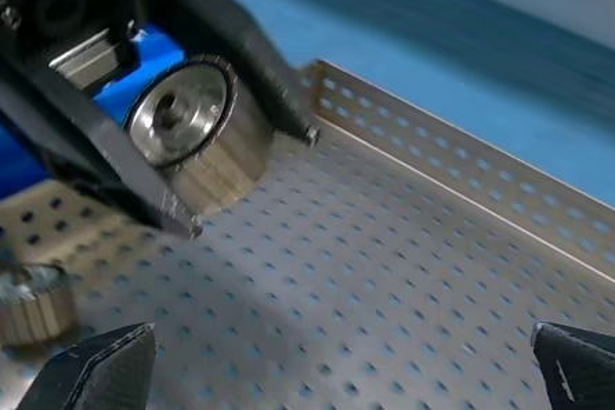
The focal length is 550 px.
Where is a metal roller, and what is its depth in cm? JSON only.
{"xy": [196, 123], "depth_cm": 13.6}
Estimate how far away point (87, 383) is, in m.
0.073
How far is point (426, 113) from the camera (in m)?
0.340
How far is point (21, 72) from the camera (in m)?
0.135
